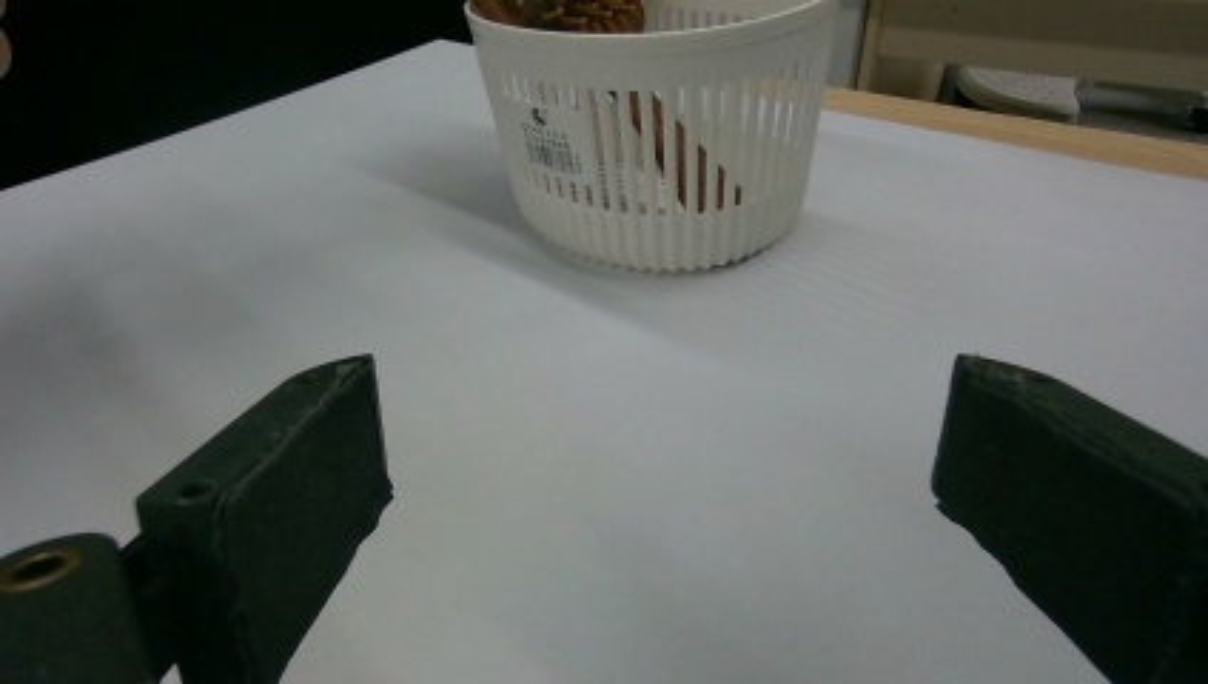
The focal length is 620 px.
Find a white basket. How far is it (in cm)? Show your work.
Location: (651, 206)
Edge pixels: (500, 135), (813, 135)
Size in the image = 813 − 500 = 313 px
Actual size ≈ 13.3 cm
Distance from the camera = focal length × actual size ÷ size in the image = 620 × 13.3 ÷ 313 = 26.3 cm
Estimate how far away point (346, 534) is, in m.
0.080
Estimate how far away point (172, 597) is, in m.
0.060
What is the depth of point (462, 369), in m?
0.241
